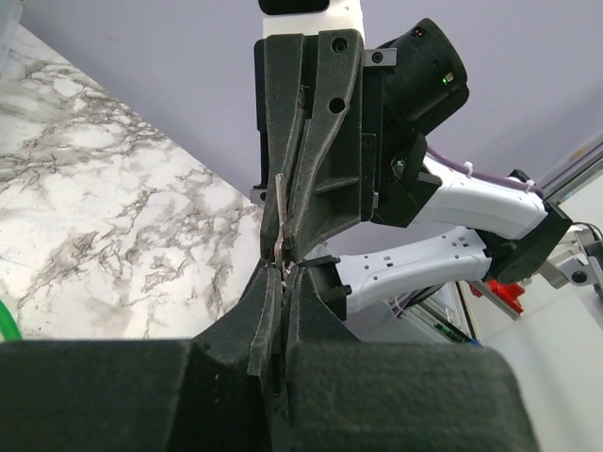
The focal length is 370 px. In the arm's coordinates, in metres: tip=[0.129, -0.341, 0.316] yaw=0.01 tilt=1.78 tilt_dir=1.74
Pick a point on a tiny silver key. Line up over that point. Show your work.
Tiny silver key: pixel (280, 215)
Going straight down, the gripper lands at: (287, 277)
Offset right in the image: about -0.015 m
Offset up in the image: about 0.014 m
Image right, in the arm's axes = (cos(yaw), sin(yaw)) = (cos(0.01), sin(0.01)) = (1.000, 0.010)
Image up, in the arm's axes = (-sin(yaw), cos(yaw)) = (-0.010, 1.000)
Move = offset right * image right + offset up * image up = -0.015 * (1.000, 0.010) + 0.014 * (-0.010, 1.000) = (-0.015, 0.014) m
Goal = tip + move = (0.129, -0.341) + (-0.015, 0.014) = (0.114, -0.327) m
Distance to move = sqrt((-0.015)^2 + 0.014^2) = 0.021 m
Lined up to begin with (within 0.02 m)? 0.021 >= 0.02, so no
